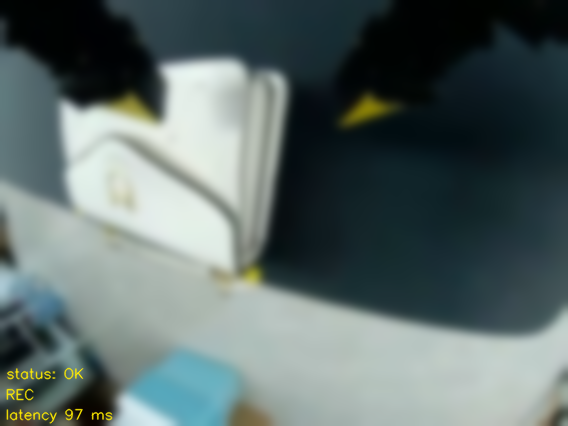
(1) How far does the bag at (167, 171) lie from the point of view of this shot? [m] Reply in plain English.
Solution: Close to 0.147 m.
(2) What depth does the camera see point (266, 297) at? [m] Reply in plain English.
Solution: Approximately 1.185 m.
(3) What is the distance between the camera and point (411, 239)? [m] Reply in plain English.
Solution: Roughly 0.180 m from the viewpoint.
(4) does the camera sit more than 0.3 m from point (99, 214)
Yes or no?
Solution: No
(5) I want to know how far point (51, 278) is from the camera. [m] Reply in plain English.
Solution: The camera is 2.257 m from point (51, 278).
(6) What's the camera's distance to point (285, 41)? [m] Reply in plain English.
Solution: It's roughly 0.164 m from the lens.
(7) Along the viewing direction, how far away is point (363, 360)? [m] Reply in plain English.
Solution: Maybe 1.118 m.
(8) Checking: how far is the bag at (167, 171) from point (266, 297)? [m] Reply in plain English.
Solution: Approximately 1.117 m.
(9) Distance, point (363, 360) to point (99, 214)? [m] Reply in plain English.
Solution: roughly 1.295 m
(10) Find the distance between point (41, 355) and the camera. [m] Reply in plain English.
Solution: Approximately 1.974 m.
